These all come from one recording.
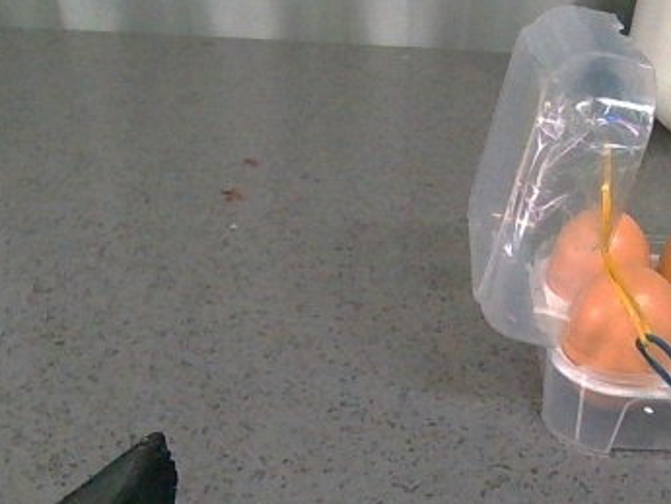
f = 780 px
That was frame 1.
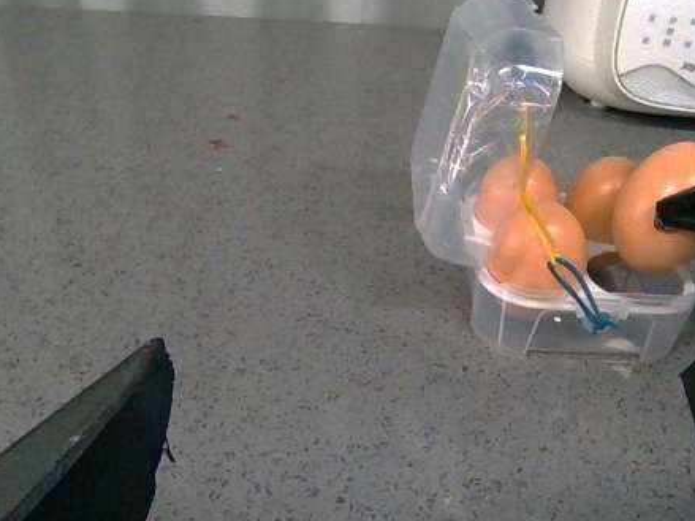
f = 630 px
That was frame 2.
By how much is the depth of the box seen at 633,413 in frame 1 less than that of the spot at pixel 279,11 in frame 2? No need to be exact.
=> 481 mm
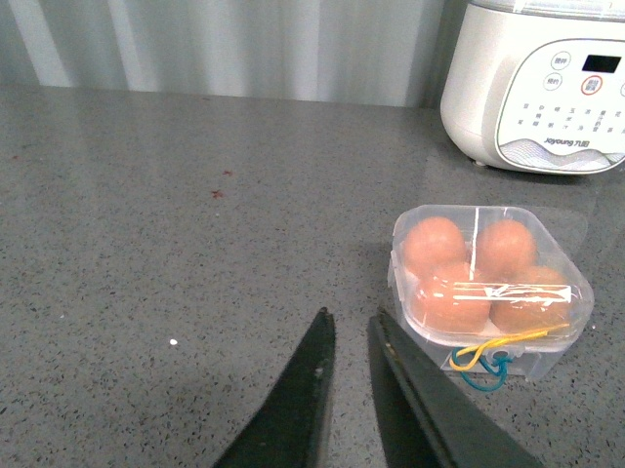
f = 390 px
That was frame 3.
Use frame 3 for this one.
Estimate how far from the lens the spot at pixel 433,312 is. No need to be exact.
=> 208 mm
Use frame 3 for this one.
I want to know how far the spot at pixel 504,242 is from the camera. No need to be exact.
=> 241 mm
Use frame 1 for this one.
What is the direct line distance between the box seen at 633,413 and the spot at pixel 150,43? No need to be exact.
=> 635 mm
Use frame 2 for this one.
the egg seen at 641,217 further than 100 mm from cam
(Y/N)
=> Y
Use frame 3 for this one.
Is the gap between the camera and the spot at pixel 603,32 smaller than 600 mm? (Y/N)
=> Y
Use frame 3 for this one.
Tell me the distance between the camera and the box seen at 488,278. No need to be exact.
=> 214 mm
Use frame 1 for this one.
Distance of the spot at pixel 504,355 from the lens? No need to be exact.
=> 319 mm
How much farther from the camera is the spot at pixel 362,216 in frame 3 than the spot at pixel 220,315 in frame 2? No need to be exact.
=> 74 mm
